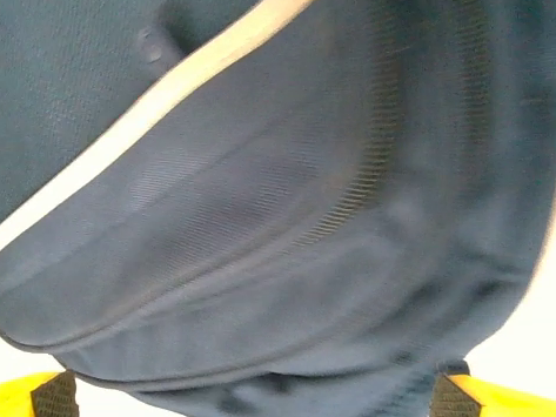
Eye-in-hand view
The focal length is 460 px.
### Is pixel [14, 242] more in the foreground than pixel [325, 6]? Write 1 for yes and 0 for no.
0

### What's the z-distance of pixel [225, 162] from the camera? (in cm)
14.1cm

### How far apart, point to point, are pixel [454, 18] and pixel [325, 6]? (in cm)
3.5cm

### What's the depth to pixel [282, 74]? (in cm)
12.8cm

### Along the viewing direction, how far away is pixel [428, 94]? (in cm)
12.8cm

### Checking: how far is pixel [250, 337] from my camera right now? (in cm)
16.8cm

